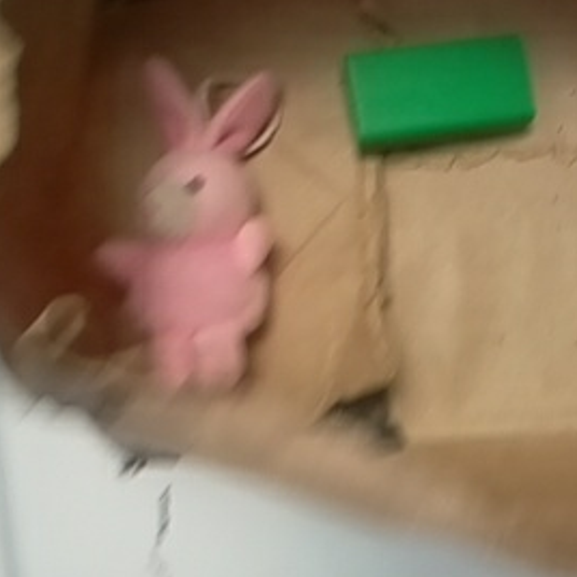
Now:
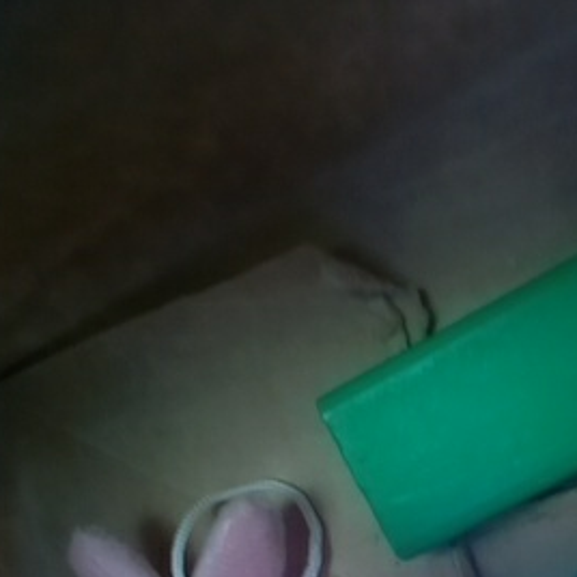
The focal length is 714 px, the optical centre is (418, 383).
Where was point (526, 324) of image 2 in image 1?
[447, 60]
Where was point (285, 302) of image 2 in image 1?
[317, 18]
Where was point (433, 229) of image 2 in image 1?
[409, 10]
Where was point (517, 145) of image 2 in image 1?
out of view
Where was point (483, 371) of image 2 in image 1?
[421, 74]
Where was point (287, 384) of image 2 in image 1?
[306, 61]
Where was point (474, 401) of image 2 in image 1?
[413, 87]
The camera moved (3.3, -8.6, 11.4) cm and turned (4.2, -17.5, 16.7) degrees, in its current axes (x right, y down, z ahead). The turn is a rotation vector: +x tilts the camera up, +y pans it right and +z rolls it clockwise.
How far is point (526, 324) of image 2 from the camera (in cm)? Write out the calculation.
Same point in image 1: (447, 60)
Lens distortion: small
Corrected for the turn = (447, 60) rotated by (-4.2, 17.5, -16.7) degrees = (577, 83)
Disparity in y = 83 − 324 = -241 px
Pixels from centre = 83 − 383 = -300 px
Depth = (focal length × move down − pixels from centre × move ahead) / disparity = (714 × (-8.6) − (-300) × 11.4) / (-241) = (-6140.4 − (-3420)) / (-241) = -2720.4 / (-241) = 11.3 cm
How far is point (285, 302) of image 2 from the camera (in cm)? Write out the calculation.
Same point in image 1: (317, 18)
Lens distortion: too large to triangulate
Depth ≈ 13.3 cm
